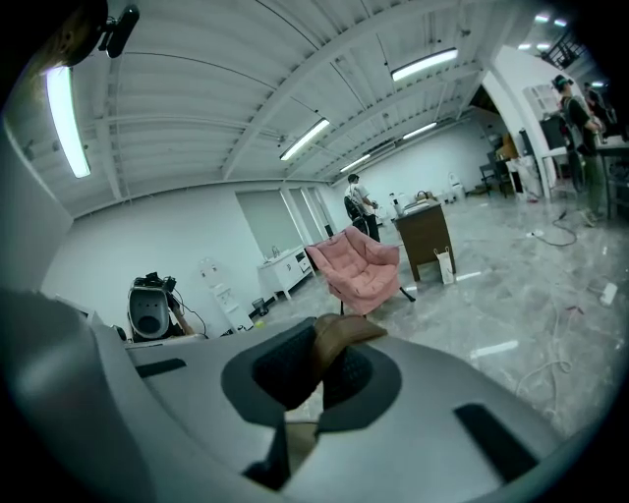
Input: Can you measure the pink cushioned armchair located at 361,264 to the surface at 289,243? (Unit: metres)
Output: About 2.70 metres
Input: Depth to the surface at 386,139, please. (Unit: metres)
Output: About 3.81 metres
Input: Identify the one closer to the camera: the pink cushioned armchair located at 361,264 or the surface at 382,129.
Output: The pink cushioned armchair located at 361,264
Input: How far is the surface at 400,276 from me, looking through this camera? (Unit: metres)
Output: About 1.72 metres
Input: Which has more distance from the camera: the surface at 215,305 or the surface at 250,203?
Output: The surface at 250,203
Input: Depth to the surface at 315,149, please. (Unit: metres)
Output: About 3.23 metres
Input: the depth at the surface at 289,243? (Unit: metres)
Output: About 3.86 metres
